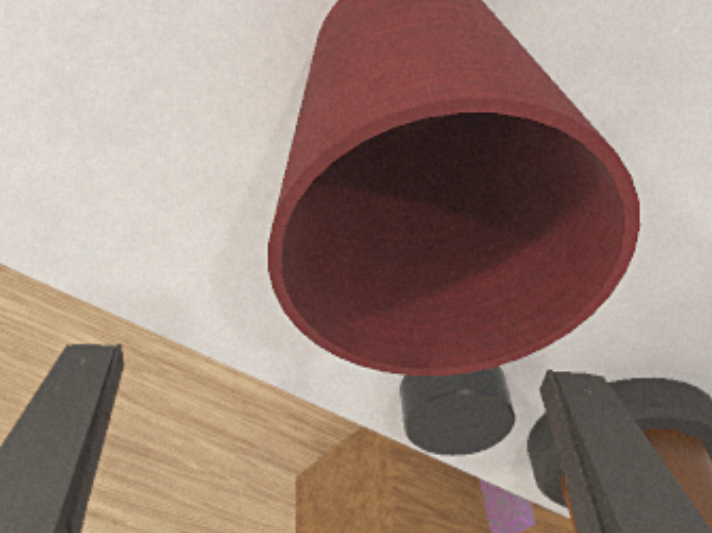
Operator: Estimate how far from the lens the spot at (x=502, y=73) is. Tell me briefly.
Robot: The depth of the spot at (x=502, y=73) is 15.4 centimetres.
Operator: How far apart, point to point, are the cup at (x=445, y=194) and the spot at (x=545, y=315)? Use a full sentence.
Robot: The estimated distance from the spot at (x=545, y=315) to the cup at (x=445, y=194) is 5.7 centimetres.
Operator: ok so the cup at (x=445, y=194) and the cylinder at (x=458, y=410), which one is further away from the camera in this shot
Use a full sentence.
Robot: Of the two, the cup at (x=445, y=194) and the cylinder at (x=458, y=410), the farther is the cylinder.
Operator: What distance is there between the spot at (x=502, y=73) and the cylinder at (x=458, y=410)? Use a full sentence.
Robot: distance from the spot at (x=502, y=73) to the cylinder at (x=458, y=410) is roughly 20.1 centimetres
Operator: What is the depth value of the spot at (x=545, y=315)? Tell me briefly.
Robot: The spot at (x=545, y=315) sits 18.9 centimetres from the camera.
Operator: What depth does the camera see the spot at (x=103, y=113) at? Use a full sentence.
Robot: In this image, the depth of the spot at (x=103, y=113) is roughly 24.4 centimetres.
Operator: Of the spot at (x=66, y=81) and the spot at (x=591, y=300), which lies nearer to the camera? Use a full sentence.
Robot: Of the two, the spot at (x=66, y=81) and the spot at (x=591, y=300), the one nearest the camera is the spot at (x=591, y=300).
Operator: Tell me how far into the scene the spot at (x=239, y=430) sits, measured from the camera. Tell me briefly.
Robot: The camera depth at the spot at (x=239, y=430) is 178.7 centimetres.
